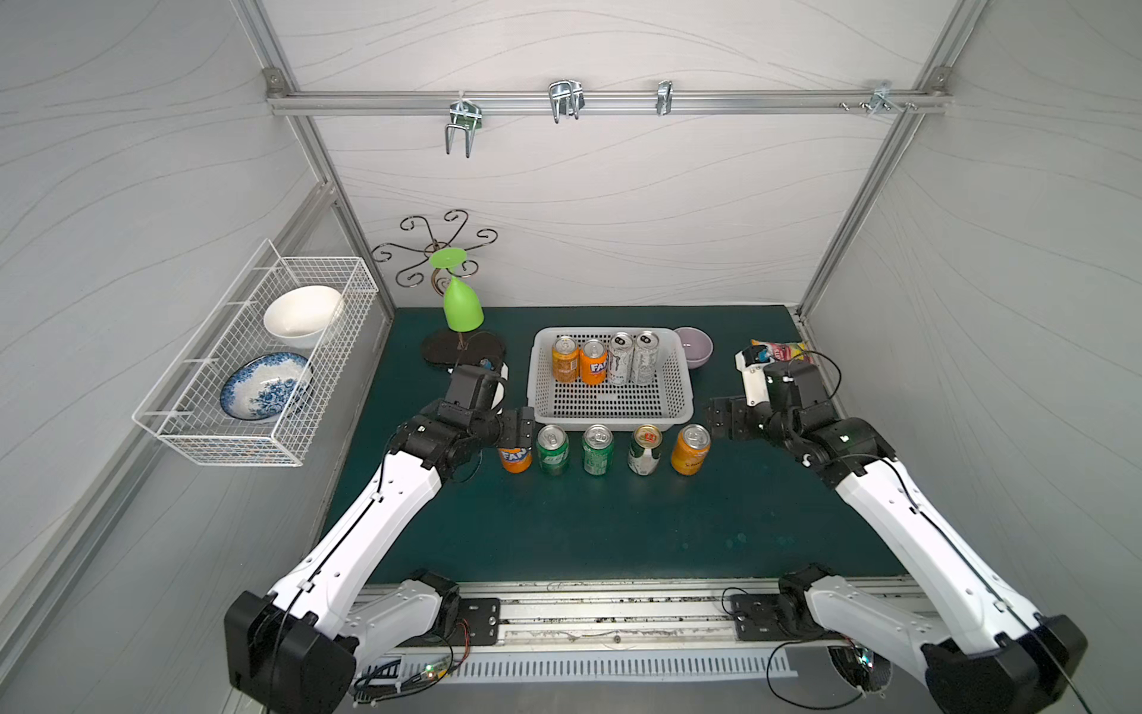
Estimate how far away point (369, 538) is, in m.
0.443
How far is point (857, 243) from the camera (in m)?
1.065
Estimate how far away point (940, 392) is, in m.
0.813
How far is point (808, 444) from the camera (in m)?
0.536
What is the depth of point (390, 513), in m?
0.465
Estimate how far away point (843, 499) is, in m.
0.519
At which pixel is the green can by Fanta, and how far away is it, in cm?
(598, 438), 86.3 cm
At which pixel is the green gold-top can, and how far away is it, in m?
(644, 457), 0.863 m
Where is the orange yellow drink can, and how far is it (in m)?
(692, 443), 0.865 m
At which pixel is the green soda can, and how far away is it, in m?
(552, 440), 0.857 m
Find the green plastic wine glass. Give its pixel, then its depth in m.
(463, 309), 0.938 m
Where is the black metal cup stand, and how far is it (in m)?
(482, 349), 1.133 m
